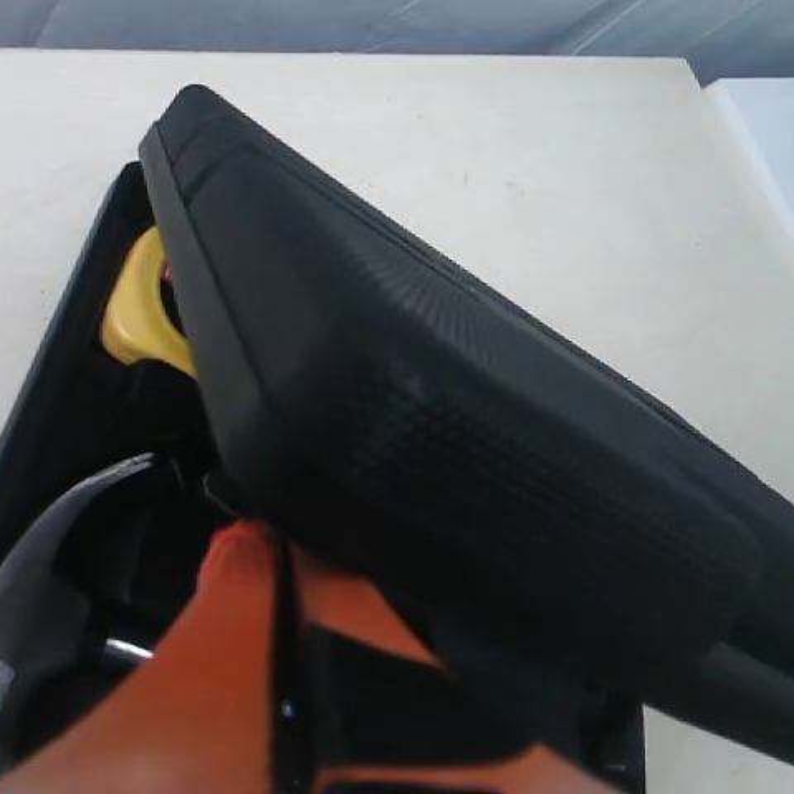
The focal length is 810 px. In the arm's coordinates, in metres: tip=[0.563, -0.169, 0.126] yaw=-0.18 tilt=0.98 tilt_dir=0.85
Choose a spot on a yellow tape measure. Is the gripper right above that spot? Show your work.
Yellow tape measure: pixel (124, 334)
Spot straight below the gripper: (4, 642)
Offset right in the picture ≈ 0.020 m
Offset up in the picture ≈ 0.086 m
Picture right, in the arm's axes = (cos(yaw), sin(yaw)) = (cos(-0.18), sin(-0.18)) = (0.984, -0.179)
Picture up, in the arm's axes = (-sin(yaw), cos(yaw)) = (0.179, 0.984)
Move = offset right × picture right + offset up × picture up = 0.020 × (0.984, -0.179) + 0.086 × (0.179, 0.984) = (0.035, 0.081) m
Target = tip + move = (0.563, -0.169) + (0.035, 0.081) = (0.598, -0.088) m
Distance to move = √(0.035² + 0.081²) = 0.088 m
Lined up (within 0.02 m)? 0.088 ≥ 0.02, so no
